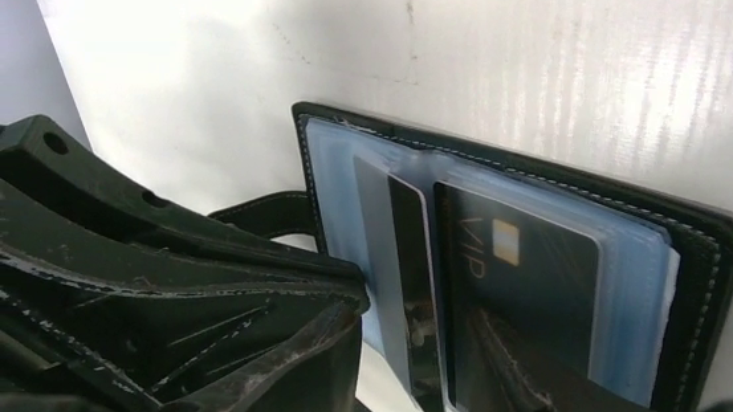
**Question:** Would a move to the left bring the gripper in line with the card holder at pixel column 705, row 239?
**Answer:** no

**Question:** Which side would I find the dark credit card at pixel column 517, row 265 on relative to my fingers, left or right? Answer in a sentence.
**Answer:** That's right.

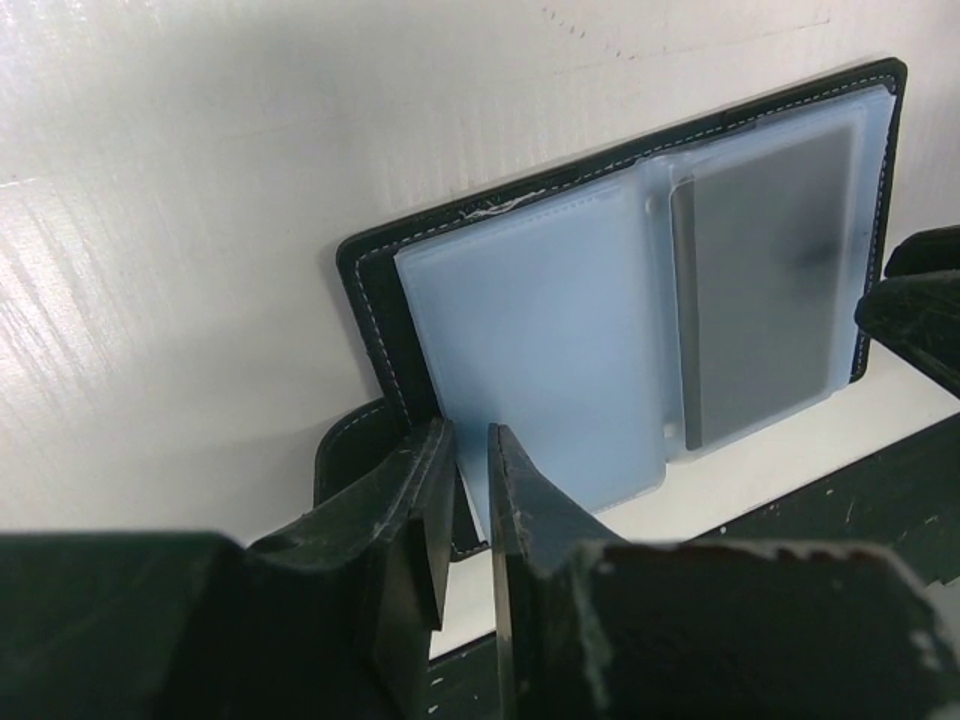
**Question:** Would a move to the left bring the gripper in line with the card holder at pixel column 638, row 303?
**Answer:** no

